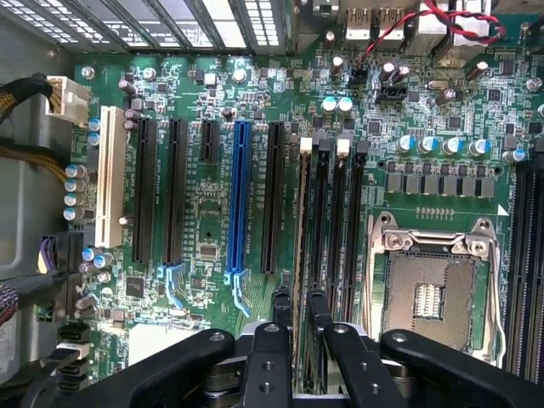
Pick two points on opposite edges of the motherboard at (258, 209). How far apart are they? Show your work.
Physical size ≈ 26.8 cm
Endpoints: (70, 213), (514, 204)
Apparent size = √((514 − 70)² + (213 − 204)²) = 444 px
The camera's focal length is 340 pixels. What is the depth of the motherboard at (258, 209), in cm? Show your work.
Distance = focal length × physical size / apparent size = 340 × 26.8 / 444 = 20.5 cm
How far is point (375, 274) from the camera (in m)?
0.199
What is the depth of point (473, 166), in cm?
19.3
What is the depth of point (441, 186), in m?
0.191
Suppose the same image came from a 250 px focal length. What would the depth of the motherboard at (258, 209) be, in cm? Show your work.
Distance = focal length × physical size / apparent size = 250 × 26.8 / 444 = 15.1 cm
